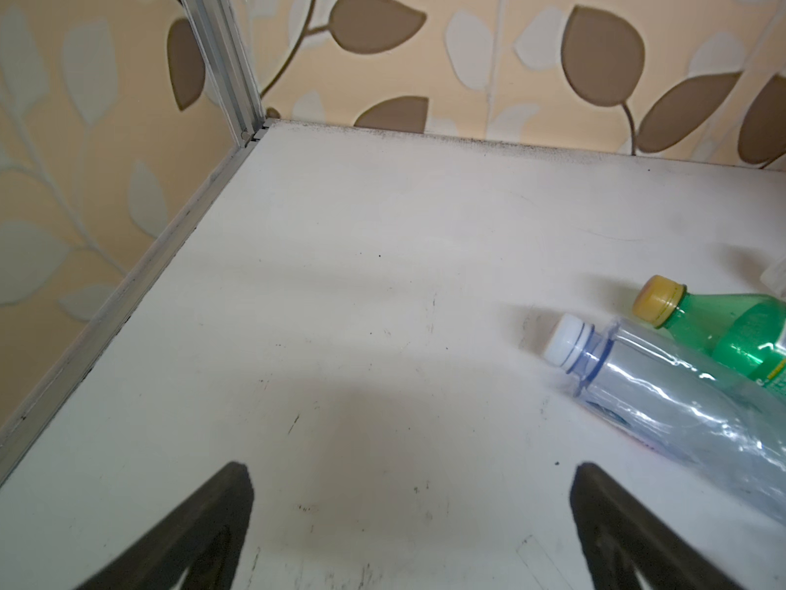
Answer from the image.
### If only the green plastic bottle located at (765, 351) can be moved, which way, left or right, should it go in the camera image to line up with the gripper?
Left

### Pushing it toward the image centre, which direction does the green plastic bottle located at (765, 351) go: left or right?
Left

